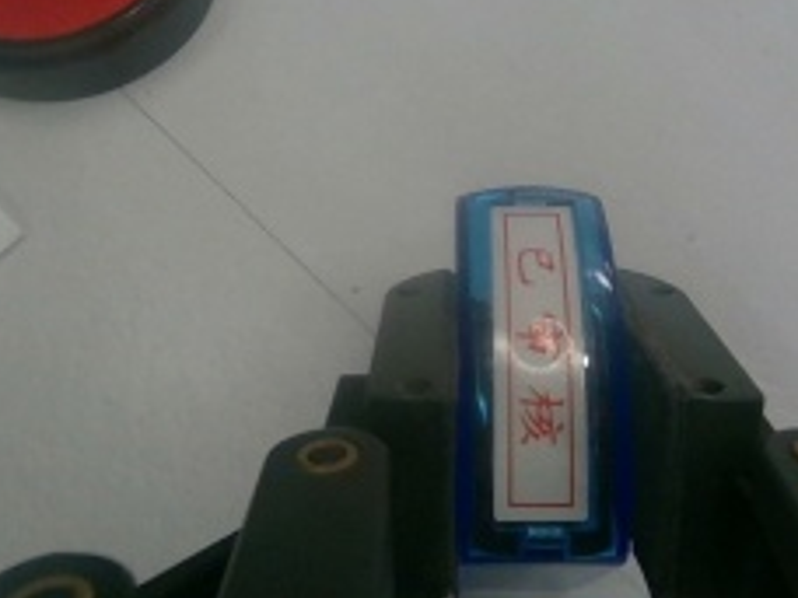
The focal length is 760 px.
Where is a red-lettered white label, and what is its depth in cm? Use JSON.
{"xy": [540, 445], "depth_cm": 8.5}
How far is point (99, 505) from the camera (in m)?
0.135
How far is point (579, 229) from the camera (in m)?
0.095
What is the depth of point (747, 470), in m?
0.075
